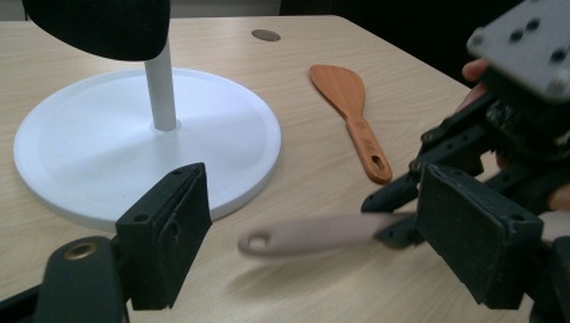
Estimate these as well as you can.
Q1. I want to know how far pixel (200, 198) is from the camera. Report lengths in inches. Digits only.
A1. 3.5

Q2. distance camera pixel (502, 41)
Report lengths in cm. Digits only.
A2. 14.8

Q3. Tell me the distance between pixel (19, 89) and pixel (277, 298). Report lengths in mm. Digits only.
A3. 302

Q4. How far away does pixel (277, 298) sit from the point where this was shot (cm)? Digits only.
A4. 17.6

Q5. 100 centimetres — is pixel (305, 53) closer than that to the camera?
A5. yes

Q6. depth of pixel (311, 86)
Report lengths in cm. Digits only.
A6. 37.7

